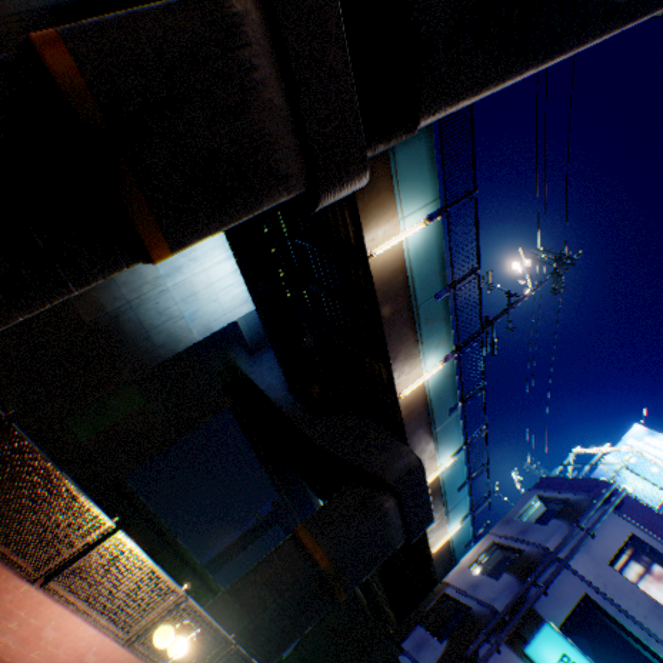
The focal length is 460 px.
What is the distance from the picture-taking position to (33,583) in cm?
681

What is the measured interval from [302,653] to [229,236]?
3926cm

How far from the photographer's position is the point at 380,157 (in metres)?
10.1

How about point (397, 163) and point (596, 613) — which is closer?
point (397, 163)

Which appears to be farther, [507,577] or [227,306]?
[227,306]

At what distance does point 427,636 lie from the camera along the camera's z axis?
16.7 m

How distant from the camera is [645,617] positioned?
14467 mm

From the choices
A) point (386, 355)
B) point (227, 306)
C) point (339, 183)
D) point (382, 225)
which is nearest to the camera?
point (339, 183)

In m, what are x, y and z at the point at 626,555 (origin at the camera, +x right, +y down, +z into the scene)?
(10.88, 8.19, 16.48)

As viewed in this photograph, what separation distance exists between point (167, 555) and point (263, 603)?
1541cm

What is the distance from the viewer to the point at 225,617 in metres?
13.5

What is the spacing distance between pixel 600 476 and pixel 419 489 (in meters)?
10.0

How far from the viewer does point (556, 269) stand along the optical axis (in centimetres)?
1781

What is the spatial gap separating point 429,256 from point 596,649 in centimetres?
1397

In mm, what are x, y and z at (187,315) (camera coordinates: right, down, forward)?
(-5743, -709, 18731)

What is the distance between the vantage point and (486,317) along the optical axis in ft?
55.1

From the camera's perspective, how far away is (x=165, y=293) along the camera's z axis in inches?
702

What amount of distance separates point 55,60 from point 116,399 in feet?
57.2

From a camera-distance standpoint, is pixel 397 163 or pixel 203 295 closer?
pixel 397 163

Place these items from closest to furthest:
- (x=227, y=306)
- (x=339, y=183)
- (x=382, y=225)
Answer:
(x=339, y=183) → (x=382, y=225) → (x=227, y=306)

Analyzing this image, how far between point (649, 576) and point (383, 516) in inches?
388

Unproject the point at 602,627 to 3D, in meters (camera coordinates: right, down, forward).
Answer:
(9.10, 9.90, 15.10)

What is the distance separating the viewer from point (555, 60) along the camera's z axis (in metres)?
11.2
